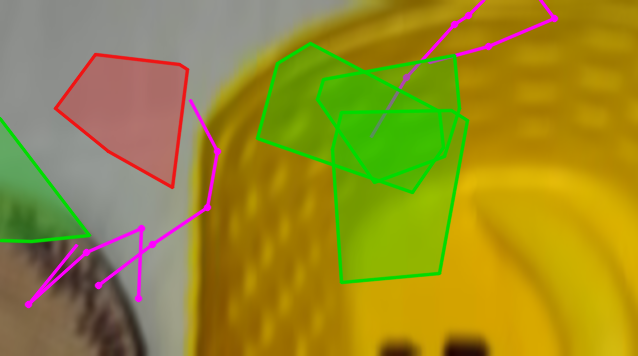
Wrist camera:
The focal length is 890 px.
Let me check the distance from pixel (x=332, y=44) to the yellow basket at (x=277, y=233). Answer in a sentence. The segment joining pixel (x=332, y=44) and the yellow basket at (x=277, y=233) has a length of 7.3 cm.
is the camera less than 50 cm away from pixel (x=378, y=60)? yes
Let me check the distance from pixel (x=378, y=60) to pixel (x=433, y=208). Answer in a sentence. Going straight from pixel (x=378, y=60) to pixel (x=433, y=208) covers 8.1 cm.
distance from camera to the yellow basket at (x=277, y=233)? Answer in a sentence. The yellow basket at (x=277, y=233) appears at a camera distance of 32.9 cm.
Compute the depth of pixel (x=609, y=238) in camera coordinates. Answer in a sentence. The distance from the camera to pixel (x=609, y=238) is 34.3 cm.
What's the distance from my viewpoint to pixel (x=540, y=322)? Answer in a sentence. From the lens, pixel (x=540, y=322) is about 33.6 cm away.
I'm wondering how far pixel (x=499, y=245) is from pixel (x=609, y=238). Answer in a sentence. In the real scene, pixel (x=609, y=238) and pixel (x=499, y=245) are separated by 4.5 cm, point to point.
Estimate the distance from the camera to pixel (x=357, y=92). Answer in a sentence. The image puts pixel (x=357, y=92) at a depth of 32.9 cm.
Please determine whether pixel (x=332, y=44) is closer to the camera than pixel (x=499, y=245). yes
